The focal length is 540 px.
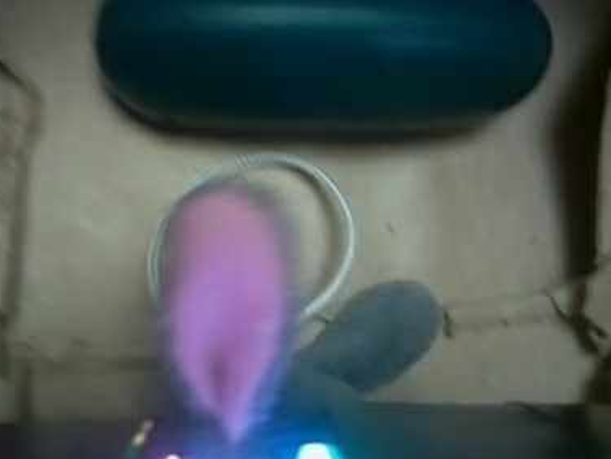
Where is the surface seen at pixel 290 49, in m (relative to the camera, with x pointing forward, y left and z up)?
(0.075, 0.002, 0.025)

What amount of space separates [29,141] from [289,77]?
4.2 cm

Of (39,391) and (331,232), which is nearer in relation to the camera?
(39,391)

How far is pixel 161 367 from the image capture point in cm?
8.3

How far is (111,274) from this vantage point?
0.270 feet

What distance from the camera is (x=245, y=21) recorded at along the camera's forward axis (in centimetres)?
7.3

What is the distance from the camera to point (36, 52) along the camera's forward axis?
0.081 meters

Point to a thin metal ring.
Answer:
(331, 218)

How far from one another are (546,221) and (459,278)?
0.021 meters

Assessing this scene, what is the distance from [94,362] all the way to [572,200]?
9.3 centimetres

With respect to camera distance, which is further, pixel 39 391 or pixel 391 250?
pixel 391 250

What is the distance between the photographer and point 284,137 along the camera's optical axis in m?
0.094

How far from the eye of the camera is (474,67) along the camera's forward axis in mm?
83

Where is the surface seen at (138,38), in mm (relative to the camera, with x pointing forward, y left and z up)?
(72, 22, 26)

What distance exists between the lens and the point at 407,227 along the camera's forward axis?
0.100 m

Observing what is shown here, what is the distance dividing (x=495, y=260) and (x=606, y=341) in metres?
0.025

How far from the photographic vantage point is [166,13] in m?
0.071

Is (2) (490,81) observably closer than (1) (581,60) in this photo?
Yes

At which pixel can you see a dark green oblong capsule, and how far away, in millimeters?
(321, 39), 76 millimeters

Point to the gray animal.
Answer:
(376, 331)
